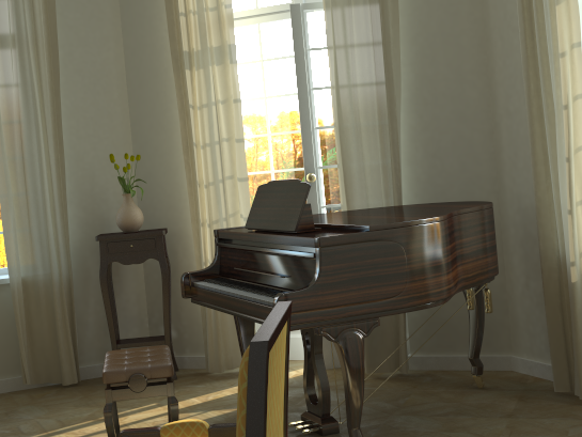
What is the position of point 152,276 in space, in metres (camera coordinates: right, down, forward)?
(-1.11, 0.46, 7.50)

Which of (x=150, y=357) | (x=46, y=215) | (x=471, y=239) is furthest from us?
(x=46, y=215)

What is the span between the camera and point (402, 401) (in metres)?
5.97

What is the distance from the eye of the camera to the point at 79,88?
7.29 m

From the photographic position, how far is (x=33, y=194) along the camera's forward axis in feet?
22.9

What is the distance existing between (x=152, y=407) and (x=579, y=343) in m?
2.72

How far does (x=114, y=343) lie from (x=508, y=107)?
330cm

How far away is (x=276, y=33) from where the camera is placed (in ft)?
24.0

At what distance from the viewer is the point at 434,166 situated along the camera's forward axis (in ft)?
21.8

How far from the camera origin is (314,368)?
17.7ft

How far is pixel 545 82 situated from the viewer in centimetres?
570

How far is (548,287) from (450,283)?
3.38ft

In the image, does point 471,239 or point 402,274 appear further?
point 471,239

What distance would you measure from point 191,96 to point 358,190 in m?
1.47

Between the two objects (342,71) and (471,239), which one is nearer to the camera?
(471,239)

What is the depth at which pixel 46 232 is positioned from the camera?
275 inches

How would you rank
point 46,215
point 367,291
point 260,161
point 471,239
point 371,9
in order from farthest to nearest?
point 260,161, point 46,215, point 371,9, point 471,239, point 367,291

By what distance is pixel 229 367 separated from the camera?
718cm

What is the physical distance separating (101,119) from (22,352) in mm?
1888

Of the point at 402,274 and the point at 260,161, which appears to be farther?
the point at 260,161

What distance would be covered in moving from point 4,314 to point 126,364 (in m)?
2.54

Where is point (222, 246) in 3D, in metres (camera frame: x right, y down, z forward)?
(-0.42, 0.17, 5.81)

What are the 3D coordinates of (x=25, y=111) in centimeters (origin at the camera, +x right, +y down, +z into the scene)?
(-199, -80, 695)
